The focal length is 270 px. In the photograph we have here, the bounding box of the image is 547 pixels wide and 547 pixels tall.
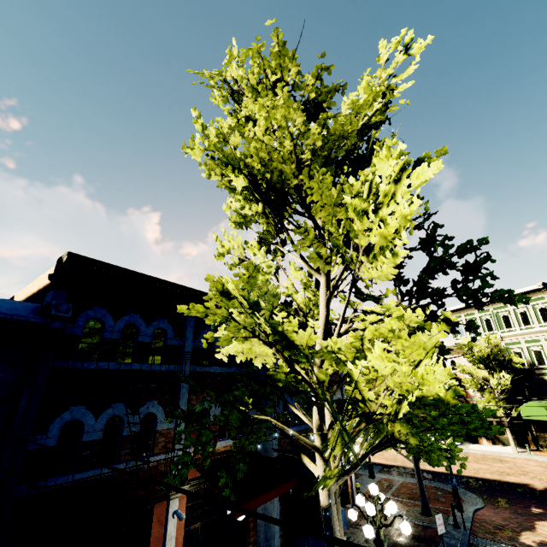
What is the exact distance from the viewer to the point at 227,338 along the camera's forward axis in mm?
6691

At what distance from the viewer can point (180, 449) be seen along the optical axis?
25.2 ft

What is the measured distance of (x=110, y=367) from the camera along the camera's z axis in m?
7.49

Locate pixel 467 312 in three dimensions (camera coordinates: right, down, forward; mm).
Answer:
(22871, 4594, 32312)

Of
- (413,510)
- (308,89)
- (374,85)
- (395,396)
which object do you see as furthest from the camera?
(413,510)

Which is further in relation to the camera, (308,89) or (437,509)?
(437,509)

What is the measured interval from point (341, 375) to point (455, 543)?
26.9ft

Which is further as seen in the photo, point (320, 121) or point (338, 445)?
point (320, 121)

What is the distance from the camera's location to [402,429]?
220 inches

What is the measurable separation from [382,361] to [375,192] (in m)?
3.91

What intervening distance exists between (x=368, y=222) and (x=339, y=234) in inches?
67.9

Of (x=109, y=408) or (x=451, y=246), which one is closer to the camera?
(x=451, y=246)

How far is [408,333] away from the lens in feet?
22.2

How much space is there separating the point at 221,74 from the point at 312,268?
7324 millimetres

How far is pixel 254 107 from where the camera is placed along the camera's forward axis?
25.1 feet

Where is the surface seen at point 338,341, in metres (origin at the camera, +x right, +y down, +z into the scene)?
(1.29, 1.34, 5.41)

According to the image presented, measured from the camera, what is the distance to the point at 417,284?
5.86m

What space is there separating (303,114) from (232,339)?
6.30 metres

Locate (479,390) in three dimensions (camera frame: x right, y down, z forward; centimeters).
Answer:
(2003, 1137, 2666)

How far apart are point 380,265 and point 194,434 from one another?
812cm

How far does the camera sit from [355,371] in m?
5.22

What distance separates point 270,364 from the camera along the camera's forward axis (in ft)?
19.4

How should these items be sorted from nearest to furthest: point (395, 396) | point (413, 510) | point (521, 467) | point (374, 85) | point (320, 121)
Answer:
1. point (395, 396)
2. point (320, 121)
3. point (374, 85)
4. point (413, 510)
5. point (521, 467)
